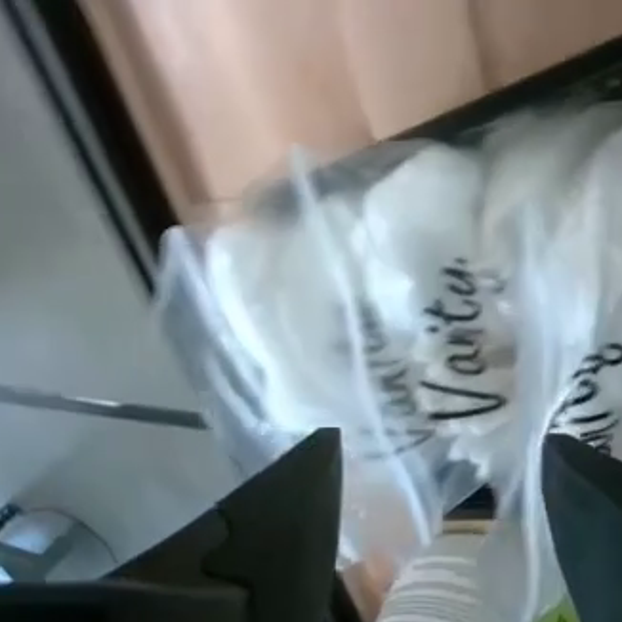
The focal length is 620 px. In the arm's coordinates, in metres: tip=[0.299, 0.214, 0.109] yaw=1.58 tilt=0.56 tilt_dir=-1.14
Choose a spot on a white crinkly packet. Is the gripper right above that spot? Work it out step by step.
White crinkly packet: at (535, 315)
Going straight down, the gripper lands at: (502, 375)
Offset right in the image ≈ 0.004 m
Offset up in the image ≈ 0.015 m
Image right, in the arm's axes = (cos(yaw), sin(yaw)) = (cos(1.58), sin(1.58)) = (-0.009, 1.000)
Image up, in the arm's axes = (-sin(yaw), cos(yaw)) = (-1.000, -0.009)
Move = offset right * image right + offset up * image up = 0.004 * (-0.009, 1.000) + 0.015 * (-1.000, -0.009) = (-0.015, 0.004) m
Goal = tip + move = (0.299, 0.214) + (-0.015, 0.004) = (0.284, 0.218) m
Length of the move = sqrt((-0.015)^2 + 0.004^2) = 0.016 m
Lined up (within 0.02 m)? 0.016 < 0.02, so yes
